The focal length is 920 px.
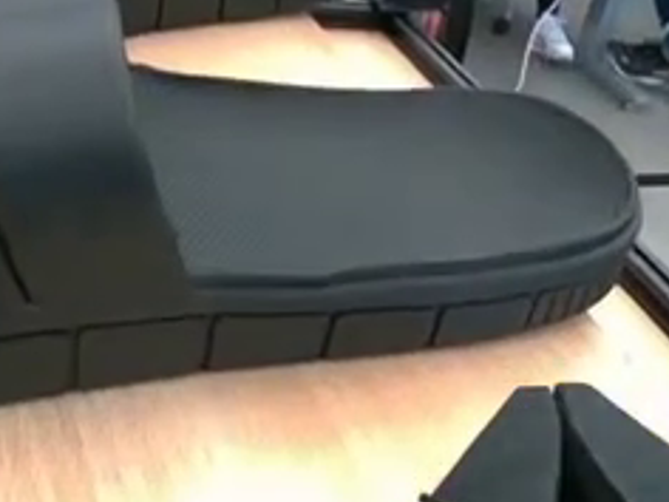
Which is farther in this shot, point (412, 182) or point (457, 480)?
point (412, 182)

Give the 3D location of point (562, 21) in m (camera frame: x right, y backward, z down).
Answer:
(0.741, -2.885, -0.742)

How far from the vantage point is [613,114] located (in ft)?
8.87

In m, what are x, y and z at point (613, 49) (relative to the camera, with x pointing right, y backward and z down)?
(0.912, -2.887, -0.656)

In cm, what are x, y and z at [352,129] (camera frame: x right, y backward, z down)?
(0.5, -22.7, -3.0)

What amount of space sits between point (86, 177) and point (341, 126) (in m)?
0.08

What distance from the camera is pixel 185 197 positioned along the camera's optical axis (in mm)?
195

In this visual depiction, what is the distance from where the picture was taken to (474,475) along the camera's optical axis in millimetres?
77

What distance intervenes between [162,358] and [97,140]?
47 mm

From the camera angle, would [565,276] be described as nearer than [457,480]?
No

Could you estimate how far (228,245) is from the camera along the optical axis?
0.605 feet

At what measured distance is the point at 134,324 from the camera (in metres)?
0.18

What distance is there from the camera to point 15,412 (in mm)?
183

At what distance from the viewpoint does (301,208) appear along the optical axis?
19.8 cm

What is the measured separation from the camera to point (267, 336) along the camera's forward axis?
7.34 inches

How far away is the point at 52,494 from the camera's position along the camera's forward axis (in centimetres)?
17.0

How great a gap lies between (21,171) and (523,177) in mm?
116

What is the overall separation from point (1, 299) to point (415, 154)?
0.10 meters

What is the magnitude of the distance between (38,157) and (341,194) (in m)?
0.07

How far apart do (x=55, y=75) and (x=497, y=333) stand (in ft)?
0.34
